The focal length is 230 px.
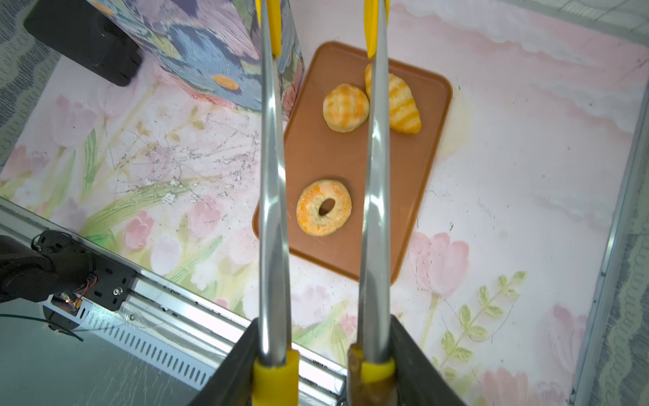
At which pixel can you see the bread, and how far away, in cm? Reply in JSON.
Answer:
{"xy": [346, 107], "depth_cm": 38.2}

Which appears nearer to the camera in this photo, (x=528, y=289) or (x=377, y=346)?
(x=377, y=346)

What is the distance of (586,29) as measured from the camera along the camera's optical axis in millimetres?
427

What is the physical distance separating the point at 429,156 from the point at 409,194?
0.242 ft

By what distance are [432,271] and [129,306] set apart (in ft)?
1.77

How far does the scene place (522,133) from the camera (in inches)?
16.22

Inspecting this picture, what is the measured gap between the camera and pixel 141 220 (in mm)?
430

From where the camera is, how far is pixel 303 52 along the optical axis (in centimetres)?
45.2

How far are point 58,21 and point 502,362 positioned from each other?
0.96 meters

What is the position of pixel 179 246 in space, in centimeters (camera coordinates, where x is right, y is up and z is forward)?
(-26.2, -8.2, 42.0)

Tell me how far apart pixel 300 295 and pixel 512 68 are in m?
0.55

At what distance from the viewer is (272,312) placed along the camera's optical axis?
0.243ft

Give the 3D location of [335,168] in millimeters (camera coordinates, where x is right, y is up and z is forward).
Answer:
(25, 51, 419)

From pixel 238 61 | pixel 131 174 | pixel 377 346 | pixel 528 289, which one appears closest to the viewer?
pixel 377 346

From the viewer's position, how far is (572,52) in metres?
0.42

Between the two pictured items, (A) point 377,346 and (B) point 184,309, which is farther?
(B) point 184,309

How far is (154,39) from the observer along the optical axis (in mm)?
270

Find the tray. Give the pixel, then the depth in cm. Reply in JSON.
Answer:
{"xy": [337, 154], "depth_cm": 42.2}

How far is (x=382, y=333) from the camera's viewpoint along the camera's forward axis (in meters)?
0.07
